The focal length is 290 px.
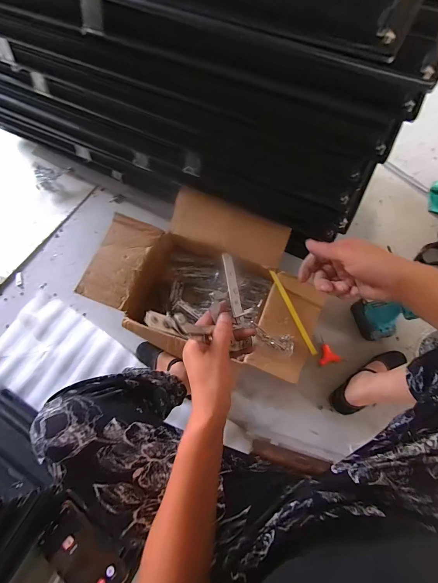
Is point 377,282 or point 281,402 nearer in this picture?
point 377,282

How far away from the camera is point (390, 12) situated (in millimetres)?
255

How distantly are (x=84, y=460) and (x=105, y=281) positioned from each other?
0.52 meters

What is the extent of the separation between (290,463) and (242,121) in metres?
0.66

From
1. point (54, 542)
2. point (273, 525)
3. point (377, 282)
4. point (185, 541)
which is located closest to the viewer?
point (185, 541)

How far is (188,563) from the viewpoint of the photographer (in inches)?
11.84

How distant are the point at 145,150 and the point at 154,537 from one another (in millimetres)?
792

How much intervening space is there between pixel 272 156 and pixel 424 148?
878 mm

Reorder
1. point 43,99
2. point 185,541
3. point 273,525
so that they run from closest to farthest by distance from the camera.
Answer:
1. point 185,541
2. point 273,525
3. point 43,99

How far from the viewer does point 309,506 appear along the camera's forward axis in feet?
1.29

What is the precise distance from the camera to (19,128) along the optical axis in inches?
43.03

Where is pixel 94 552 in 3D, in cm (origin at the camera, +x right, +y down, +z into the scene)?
(-20.5, 42.9, 48.2)

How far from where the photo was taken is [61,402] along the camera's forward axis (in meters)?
0.40

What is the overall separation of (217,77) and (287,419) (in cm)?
82.0

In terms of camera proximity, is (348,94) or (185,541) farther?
(348,94)

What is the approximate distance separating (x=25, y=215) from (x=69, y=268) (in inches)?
12.61

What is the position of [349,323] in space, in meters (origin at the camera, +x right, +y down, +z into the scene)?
(0.399, 0.097, 0.900)

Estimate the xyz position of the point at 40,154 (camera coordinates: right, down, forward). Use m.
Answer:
(-0.692, -0.530, 1.134)

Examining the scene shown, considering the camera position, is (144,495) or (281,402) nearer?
(144,495)

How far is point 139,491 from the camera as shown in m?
0.37

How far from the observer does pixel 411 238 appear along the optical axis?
1.05 meters

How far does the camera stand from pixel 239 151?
25.13 inches

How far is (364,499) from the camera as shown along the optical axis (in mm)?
396
